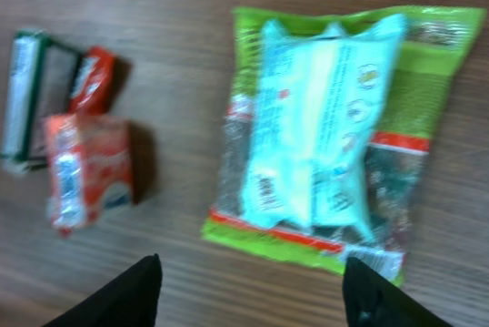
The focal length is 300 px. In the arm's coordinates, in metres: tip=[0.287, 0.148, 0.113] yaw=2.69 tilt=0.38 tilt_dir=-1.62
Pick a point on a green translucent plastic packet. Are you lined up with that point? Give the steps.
Green translucent plastic packet: at (443, 26)
Going straight down, the gripper lands at: (273, 209)
Offset right in the picture ≈ 0.095 m
Offset up in the picture ≈ 0.106 m
Picture right, in the arm's axes = (cos(yaw), sin(yaw)) = (cos(2.69), sin(2.69)) = (-0.900, 0.436)
Picture up, in the arm's axes = (-sin(yaw), cos(yaw)) = (-0.436, -0.900)
Move = offset right · picture right + offset up · picture up = 0.095 · (-0.900, 0.436) + 0.106 · (-0.436, -0.900) = (-0.132, -0.054) m
Target = tip + move = (0.287, 0.148) + (-0.132, -0.054) = (0.155, 0.094) m
Length of the move = √((-0.132)² + (-0.054)²) = 0.143 m
Lined up (within 0.02 m)? 0.143 ≥ 0.02, so no
